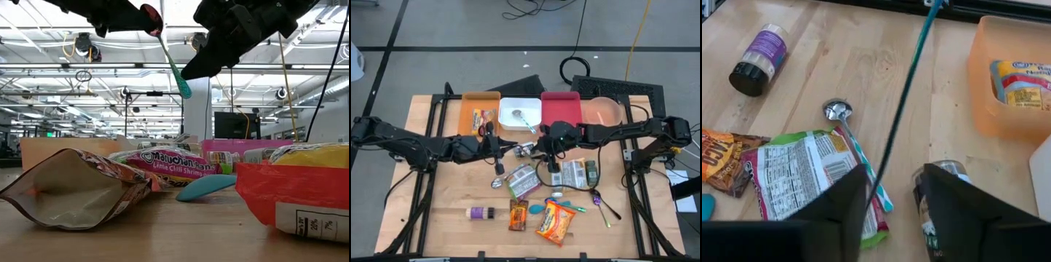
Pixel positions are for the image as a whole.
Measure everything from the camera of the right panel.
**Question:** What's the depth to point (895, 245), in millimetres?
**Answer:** 237

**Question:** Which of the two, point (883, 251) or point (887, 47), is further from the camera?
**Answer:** point (887, 47)

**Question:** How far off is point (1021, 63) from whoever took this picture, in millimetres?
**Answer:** 348

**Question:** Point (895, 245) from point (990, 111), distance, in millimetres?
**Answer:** 190

